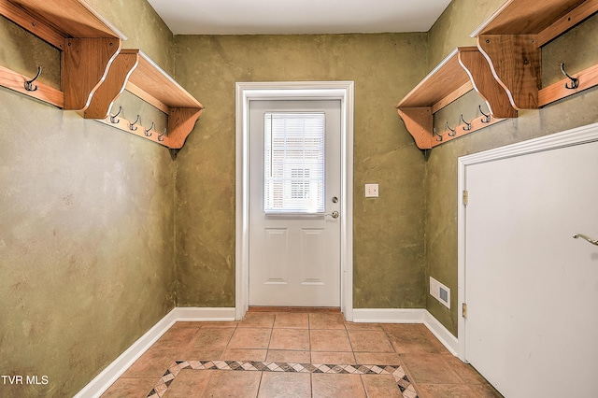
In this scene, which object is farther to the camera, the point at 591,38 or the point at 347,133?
the point at 347,133

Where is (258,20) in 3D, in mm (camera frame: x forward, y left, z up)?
(2518, 316, 1390)

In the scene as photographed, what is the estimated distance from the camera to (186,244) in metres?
2.78

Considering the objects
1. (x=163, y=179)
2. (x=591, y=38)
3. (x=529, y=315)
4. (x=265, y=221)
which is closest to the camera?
(x=591, y=38)

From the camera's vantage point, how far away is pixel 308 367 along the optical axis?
6.57ft

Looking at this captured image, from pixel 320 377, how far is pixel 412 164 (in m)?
1.78

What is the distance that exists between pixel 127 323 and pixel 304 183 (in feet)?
5.68

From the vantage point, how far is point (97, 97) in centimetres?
163

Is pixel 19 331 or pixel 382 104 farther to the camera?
pixel 382 104

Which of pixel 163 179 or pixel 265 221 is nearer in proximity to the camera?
pixel 163 179

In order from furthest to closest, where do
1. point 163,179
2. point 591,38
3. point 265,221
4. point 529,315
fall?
point 265,221 > point 163,179 > point 529,315 > point 591,38

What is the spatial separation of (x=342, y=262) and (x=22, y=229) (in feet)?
7.57

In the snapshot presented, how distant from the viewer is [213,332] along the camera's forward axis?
2.53 metres

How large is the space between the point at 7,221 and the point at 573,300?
216 centimetres

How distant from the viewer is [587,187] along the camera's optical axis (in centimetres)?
118

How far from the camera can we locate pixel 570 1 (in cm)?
123

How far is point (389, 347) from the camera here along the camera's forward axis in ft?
7.50

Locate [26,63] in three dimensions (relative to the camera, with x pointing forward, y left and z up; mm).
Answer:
(1301, 1094, 542)

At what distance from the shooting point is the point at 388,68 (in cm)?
273

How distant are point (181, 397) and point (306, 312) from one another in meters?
1.39

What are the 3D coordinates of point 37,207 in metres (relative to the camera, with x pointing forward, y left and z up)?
(1.35, 1.08, -0.04)

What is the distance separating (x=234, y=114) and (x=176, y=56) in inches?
27.7

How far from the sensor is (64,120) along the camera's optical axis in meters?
1.49
